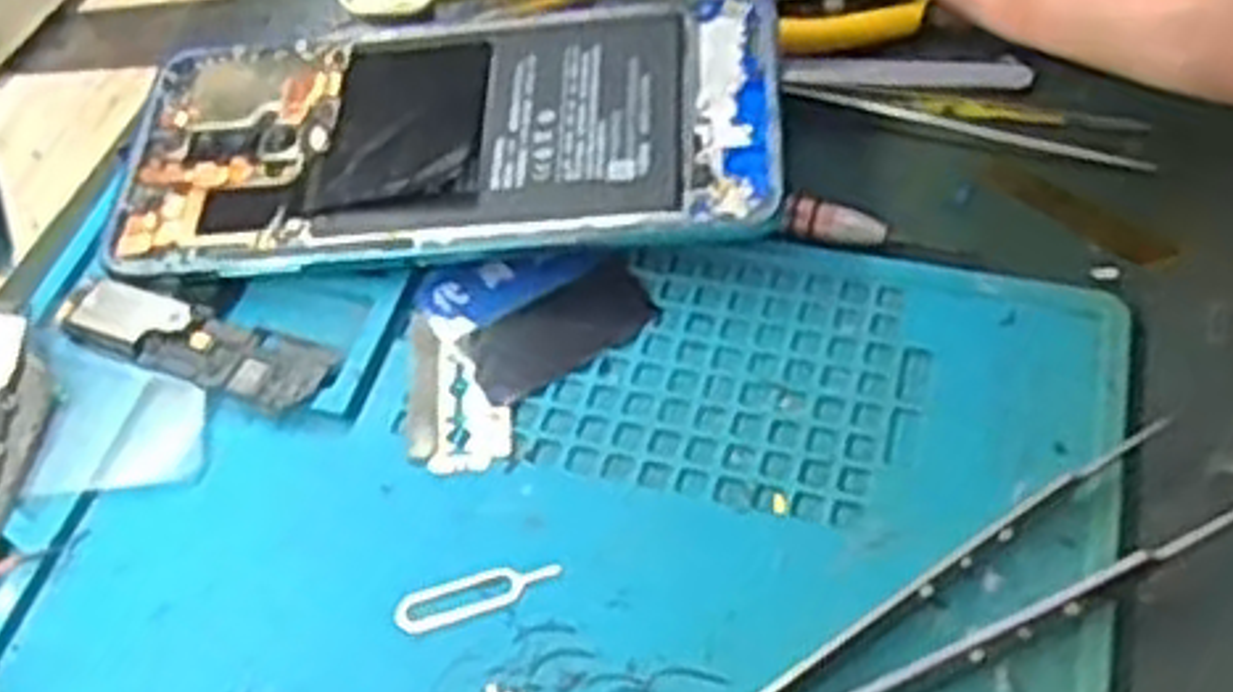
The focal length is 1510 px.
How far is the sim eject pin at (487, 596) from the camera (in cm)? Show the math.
Edge pixels: (393, 621), (561, 572)
Actual span ≈ 3.5 cm
Span in pixels = √((561 − 393)² + (621 − 572)²) = 175 px
Distance = focal length × actual span / span in pixels = 1510 × 3.5 / 175 = 30.2 cm
